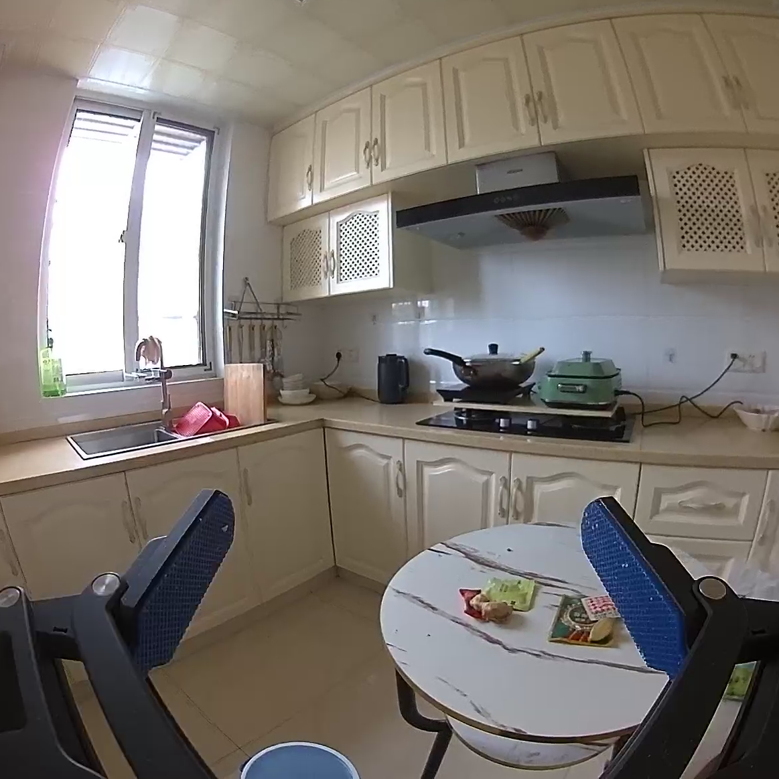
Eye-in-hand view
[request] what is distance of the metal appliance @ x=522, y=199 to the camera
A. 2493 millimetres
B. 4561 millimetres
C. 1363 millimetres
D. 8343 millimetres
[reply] C
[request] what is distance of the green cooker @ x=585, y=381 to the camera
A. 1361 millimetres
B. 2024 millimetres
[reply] A
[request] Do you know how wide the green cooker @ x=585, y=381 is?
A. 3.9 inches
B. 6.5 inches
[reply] B
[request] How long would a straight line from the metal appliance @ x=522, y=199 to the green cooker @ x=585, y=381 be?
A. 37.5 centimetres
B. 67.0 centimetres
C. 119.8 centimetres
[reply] B
